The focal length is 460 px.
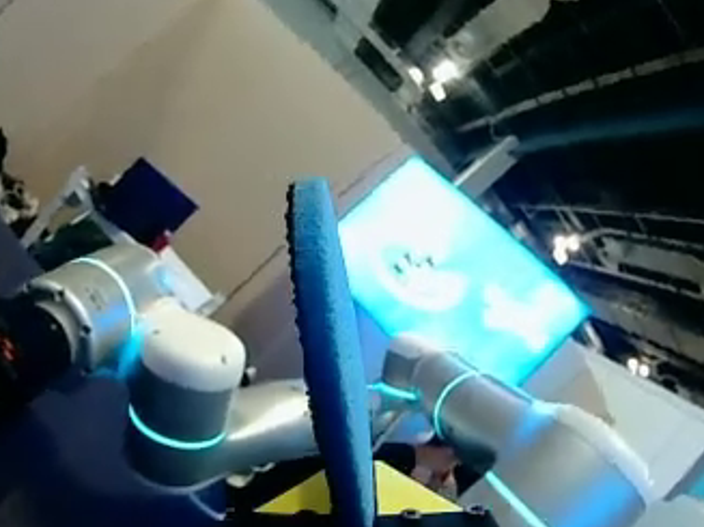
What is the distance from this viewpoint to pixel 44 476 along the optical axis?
461 mm

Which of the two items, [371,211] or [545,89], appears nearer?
[371,211]

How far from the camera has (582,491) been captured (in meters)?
0.25

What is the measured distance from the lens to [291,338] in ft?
6.77

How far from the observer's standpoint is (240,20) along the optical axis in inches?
85.48

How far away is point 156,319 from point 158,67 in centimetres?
224.2

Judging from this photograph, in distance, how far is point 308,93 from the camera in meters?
2.20

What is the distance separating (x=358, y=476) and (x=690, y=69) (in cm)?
532.6

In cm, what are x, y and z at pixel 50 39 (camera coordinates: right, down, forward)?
(-156.6, -118.4, 177.5)

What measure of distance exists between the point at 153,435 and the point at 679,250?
7000mm

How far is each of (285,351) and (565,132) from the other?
5.60 meters

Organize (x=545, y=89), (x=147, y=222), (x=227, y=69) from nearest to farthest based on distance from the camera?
(x=147, y=222) → (x=227, y=69) → (x=545, y=89)

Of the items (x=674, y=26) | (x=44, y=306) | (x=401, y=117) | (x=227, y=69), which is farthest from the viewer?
(x=401, y=117)

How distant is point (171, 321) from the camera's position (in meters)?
0.40

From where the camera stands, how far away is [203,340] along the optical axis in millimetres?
389

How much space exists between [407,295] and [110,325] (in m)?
1.50

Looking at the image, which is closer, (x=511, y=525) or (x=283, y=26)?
(x=511, y=525)

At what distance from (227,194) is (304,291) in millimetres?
2211

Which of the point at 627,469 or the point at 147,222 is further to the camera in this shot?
the point at 147,222

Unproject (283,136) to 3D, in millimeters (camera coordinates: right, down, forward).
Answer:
(-344, -633, 2192)

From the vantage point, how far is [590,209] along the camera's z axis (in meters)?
6.58

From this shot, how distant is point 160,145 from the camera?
215.4 centimetres

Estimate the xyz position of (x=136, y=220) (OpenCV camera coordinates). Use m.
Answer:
(-0.818, -0.171, 1.595)
